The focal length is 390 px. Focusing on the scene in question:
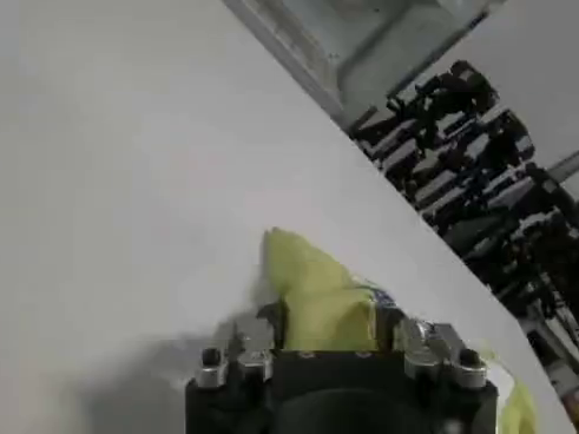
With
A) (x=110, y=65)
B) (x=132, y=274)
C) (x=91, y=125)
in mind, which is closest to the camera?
(x=132, y=274)

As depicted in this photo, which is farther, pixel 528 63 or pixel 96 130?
pixel 528 63

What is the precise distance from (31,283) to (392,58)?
34.83 inches

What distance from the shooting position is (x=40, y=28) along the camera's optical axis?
0.203m

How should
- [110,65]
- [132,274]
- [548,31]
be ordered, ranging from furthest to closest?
[548,31], [110,65], [132,274]

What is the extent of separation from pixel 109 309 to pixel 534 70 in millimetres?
1896

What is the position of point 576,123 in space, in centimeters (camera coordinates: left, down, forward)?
(-128.6, -42.0, 169.2)

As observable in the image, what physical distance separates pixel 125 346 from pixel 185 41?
247 mm

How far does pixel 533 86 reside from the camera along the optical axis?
160.8 cm

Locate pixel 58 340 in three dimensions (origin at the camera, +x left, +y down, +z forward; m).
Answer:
(0.075, 0.040, 0.128)

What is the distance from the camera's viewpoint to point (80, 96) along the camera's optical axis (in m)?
0.196

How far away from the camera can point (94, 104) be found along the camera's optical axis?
0.658 feet

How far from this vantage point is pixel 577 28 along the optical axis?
4.797ft

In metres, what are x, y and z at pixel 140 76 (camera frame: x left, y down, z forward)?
(0.090, -0.086, 0.240)

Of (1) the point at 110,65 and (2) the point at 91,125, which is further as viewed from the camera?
(1) the point at 110,65

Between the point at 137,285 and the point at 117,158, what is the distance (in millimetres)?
68

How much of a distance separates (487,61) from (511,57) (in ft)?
0.305

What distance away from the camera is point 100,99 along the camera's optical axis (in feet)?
0.671

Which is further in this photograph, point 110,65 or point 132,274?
point 110,65

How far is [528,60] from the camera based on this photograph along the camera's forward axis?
1542 millimetres

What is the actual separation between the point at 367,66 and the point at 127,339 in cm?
88.6

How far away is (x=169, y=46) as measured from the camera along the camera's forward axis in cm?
28.5

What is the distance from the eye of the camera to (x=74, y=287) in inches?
5.59
